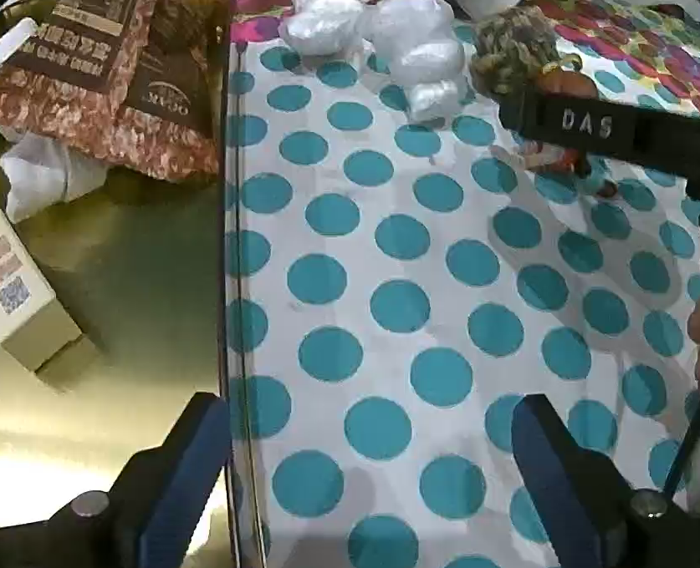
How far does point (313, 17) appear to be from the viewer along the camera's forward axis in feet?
0.859

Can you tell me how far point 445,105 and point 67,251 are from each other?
7.92 inches

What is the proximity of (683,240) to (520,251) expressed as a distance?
0.106 meters

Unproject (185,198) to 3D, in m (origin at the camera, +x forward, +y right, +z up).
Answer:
(0.224, -0.076, 0.039)

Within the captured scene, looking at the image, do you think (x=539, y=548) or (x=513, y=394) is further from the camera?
(x=513, y=394)

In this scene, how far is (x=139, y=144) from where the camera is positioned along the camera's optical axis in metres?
0.202

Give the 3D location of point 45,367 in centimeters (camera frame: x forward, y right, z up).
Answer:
(18.1, -12.4, -3.5)

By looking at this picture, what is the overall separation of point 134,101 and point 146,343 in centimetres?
10.2

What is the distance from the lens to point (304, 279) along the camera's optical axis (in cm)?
21.4

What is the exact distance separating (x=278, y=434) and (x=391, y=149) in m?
0.152

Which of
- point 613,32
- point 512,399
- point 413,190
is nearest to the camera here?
point 512,399

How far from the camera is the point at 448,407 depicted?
190mm

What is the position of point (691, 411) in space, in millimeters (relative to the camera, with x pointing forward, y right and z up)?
(190, 154, -60)

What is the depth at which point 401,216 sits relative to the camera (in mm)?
234

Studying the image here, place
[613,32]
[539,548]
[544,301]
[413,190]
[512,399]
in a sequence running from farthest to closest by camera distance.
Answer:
[613,32] → [413,190] → [544,301] → [512,399] → [539,548]

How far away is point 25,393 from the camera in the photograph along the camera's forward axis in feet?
0.573

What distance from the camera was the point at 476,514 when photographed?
0.553ft

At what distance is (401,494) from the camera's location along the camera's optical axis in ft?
0.563

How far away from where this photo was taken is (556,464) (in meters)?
0.086

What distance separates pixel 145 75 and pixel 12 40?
0.355 ft

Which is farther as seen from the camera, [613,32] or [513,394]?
[613,32]

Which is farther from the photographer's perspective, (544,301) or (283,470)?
(544,301)

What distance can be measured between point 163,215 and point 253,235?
43 mm
